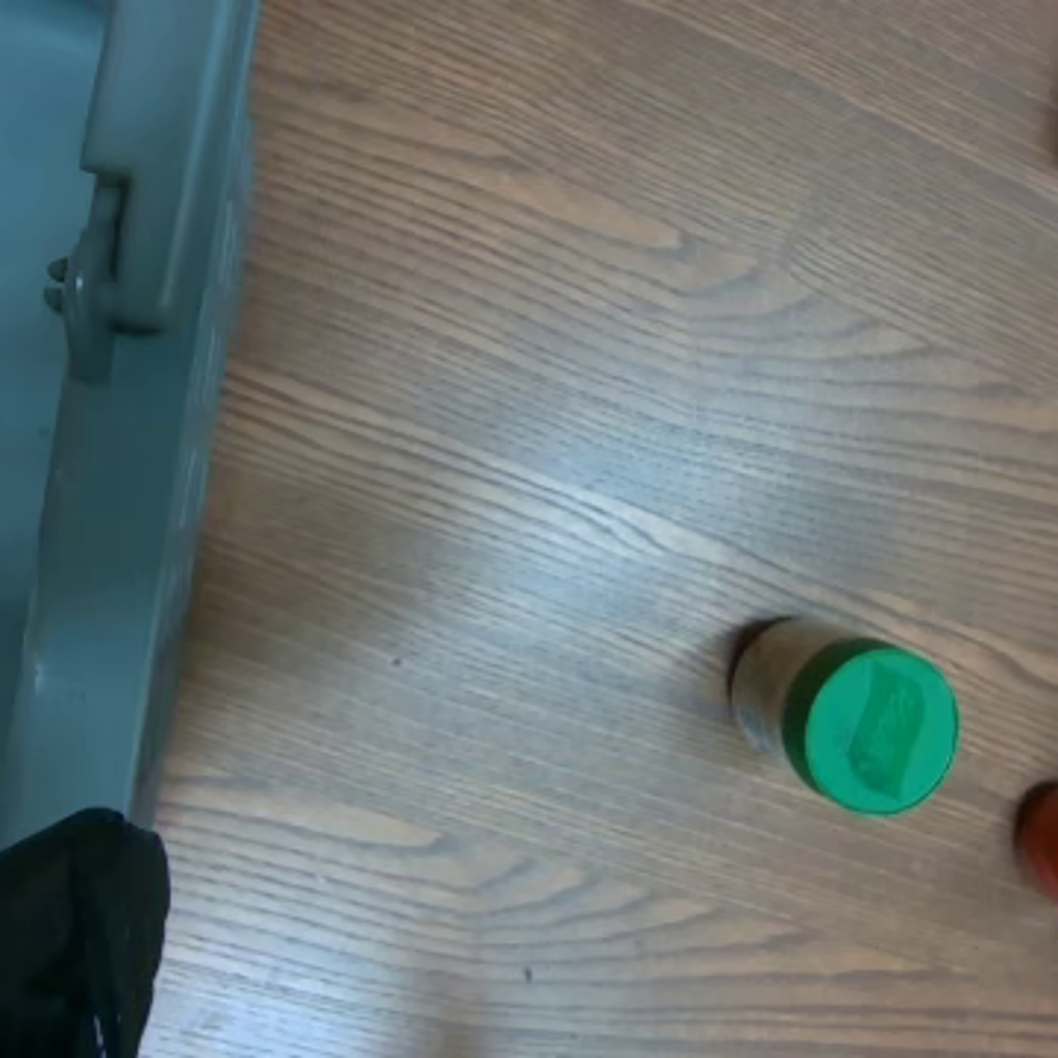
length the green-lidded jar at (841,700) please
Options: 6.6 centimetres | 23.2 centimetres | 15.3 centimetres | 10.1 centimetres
10.1 centimetres
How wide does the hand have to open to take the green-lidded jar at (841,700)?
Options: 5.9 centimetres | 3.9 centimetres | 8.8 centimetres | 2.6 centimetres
5.9 centimetres
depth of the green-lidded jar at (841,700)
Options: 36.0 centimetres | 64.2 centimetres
36.0 centimetres
